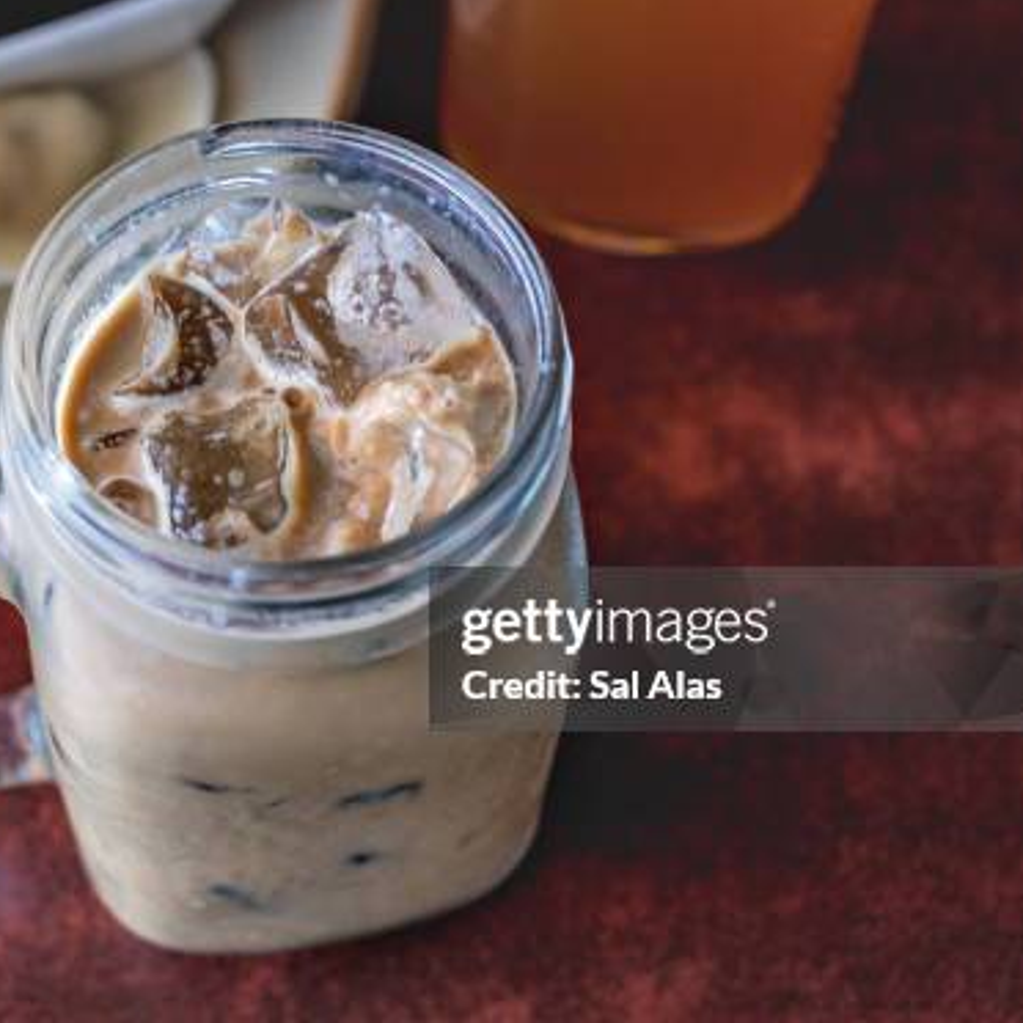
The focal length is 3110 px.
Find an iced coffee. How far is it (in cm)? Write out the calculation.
Position in the image: (279, 468)
Edges: (268, 947), (284, 204)
Apparent size = sqrt((284 - 268)^2 + (947 - 204)^2) = 743 px
True size: about 10.2 cm
Distance = focal length * true size / apparent size = 3110 * 10.2 / 743 = 42.7 cm
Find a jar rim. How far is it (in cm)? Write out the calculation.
Position in the image: (232, 570)
Edges: (1, 405), (567, 394)
Apparent size = sqrt((567 - 1)^2 + (405 - 394)^2) = 566 px
True size: about 7.3 cm
Distance = focal length * true size / apparent size = 3110 * 7.3 / 566 = 40.1 cm
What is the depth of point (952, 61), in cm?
58.2
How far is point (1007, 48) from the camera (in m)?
0.58
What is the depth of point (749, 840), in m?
0.50
